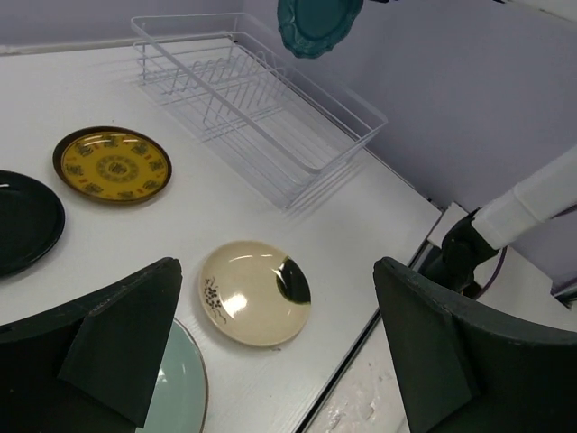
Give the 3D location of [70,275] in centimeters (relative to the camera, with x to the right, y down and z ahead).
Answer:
(-24.4, 6.0, 38.7)

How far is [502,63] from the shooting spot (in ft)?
2.167

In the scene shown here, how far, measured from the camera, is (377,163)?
0.812 m

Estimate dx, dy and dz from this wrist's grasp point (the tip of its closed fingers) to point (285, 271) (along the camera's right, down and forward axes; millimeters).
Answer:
(-2, 54, 350)

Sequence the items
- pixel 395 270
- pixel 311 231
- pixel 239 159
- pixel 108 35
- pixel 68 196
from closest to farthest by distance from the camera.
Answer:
1. pixel 395 270
2. pixel 68 196
3. pixel 311 231
4. pixel 239 159
5. pixel 108 35

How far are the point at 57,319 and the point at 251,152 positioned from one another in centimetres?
58.9

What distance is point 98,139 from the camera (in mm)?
517

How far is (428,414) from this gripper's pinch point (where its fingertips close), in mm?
79

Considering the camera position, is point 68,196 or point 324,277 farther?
point 324,277

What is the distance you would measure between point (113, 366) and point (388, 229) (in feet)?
2.042

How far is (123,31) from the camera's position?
0.728 m

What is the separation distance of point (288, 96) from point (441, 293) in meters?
0.811

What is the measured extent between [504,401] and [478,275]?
706mm

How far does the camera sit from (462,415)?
0.248 ft

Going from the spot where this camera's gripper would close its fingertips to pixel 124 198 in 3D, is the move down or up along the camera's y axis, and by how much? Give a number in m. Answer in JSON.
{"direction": "up", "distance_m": 0.048}

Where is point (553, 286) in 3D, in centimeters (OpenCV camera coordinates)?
(57.3, 14.2, 76.2)

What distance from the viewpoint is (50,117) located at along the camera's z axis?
515mm

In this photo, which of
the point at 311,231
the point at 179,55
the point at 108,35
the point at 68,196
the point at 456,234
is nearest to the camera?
the point at 68,196

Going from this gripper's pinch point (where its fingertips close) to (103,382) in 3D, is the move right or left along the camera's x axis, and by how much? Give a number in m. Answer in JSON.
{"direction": "left", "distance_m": 0.041}

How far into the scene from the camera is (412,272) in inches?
4.62

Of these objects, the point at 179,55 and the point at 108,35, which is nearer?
the point at 108,35

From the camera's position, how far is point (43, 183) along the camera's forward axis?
0.443 m

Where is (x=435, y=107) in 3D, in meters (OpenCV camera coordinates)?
(0.315, -0.247, 0.761)

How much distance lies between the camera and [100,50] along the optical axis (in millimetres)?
669

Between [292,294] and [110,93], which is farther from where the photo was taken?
[110,93]

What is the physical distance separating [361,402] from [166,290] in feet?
1.250

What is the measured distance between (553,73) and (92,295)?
2.614 feet
